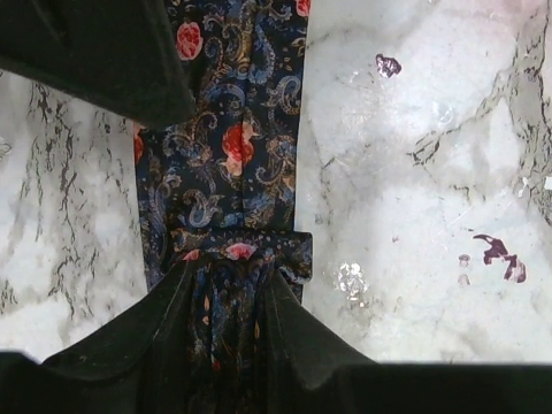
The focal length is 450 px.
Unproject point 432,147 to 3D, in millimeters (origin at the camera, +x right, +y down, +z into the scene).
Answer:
(57, -21, 168)

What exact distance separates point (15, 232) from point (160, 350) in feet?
0.343

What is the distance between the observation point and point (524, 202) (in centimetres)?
17.2

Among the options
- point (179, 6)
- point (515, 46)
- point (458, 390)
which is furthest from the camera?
point (515, 46)

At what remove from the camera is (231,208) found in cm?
15.4

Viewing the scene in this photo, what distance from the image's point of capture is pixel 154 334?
0.084 meters

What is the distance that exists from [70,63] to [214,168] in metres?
0.063

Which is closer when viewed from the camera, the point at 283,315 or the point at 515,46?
the point at 283,315

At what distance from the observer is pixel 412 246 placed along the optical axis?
6.62 inches

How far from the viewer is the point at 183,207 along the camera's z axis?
153 mm

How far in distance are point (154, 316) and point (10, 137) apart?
0.102m

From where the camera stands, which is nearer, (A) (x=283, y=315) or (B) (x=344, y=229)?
(A) (x=283, y=315)

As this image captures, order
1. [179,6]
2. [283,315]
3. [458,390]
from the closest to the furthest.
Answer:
[458,390]
[283,315]
[179,6]

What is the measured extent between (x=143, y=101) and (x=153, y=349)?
63 millimetres

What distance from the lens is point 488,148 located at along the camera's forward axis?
0.171 metres

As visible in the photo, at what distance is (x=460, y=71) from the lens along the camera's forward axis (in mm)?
169

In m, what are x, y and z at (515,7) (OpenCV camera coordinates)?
(0.087, -0.073, 0.171)

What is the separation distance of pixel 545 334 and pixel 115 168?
17.2 centimetres

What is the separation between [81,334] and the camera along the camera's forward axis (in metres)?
0.156

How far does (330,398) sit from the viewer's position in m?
0.032

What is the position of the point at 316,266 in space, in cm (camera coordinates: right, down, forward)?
(1.5, 2.2, 16.5)

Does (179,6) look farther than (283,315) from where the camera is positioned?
Yes

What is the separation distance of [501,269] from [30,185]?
17.5cm
